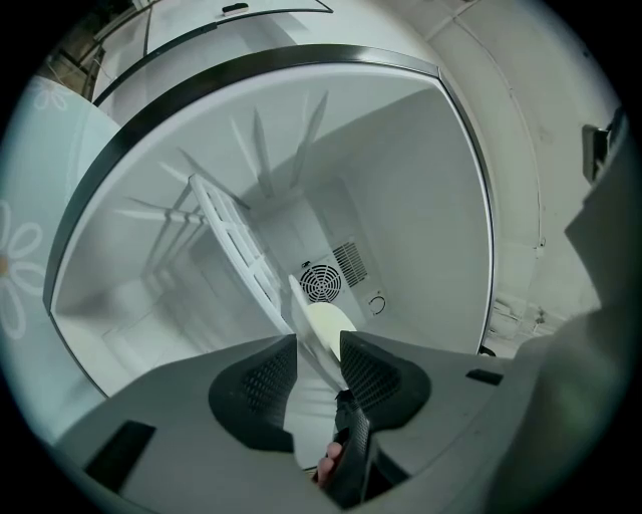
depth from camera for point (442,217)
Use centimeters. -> 13.5 centimeters
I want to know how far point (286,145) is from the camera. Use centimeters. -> 9.8 centimeters
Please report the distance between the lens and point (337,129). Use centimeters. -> 10.4 centimeters
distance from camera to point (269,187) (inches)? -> 6.7 inches
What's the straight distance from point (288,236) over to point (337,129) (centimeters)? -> 18.3 centimeters
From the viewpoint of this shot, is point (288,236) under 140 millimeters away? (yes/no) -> no
